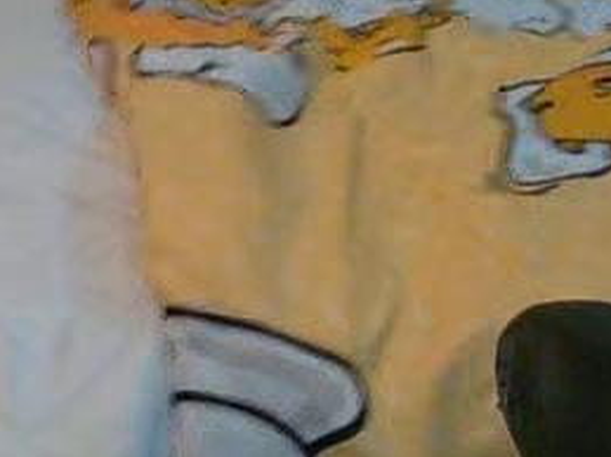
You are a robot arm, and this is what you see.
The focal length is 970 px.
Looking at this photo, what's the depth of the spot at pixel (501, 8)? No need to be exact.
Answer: 94 cm
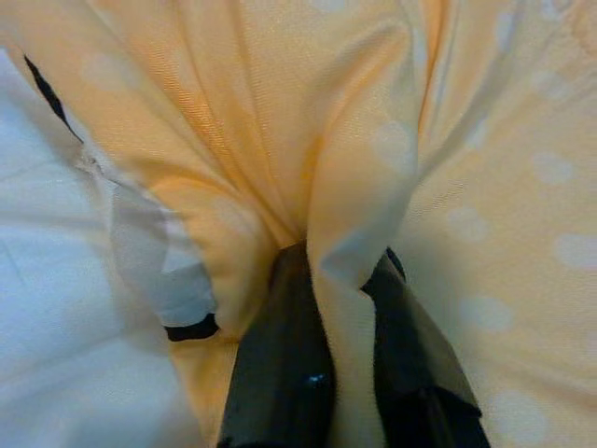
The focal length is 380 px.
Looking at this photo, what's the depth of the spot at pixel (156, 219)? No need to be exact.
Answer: 7 cm
